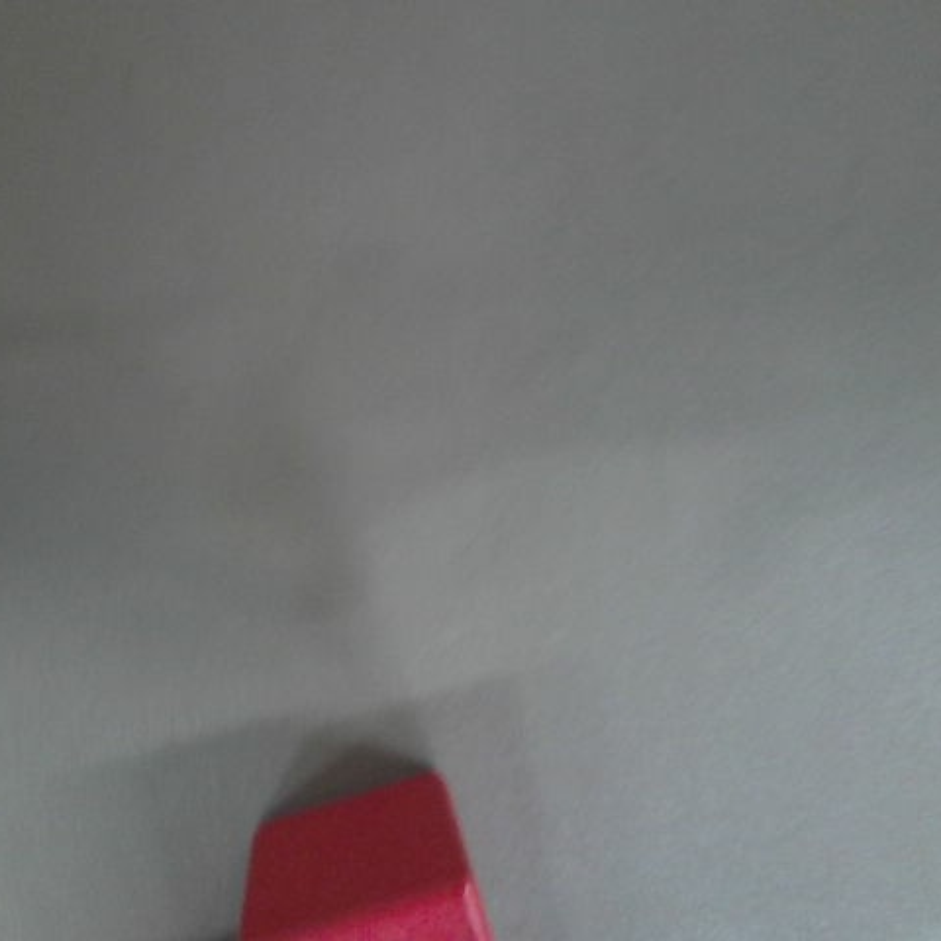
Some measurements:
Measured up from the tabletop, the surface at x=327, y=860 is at 30mm.
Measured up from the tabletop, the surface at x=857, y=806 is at 0mm.
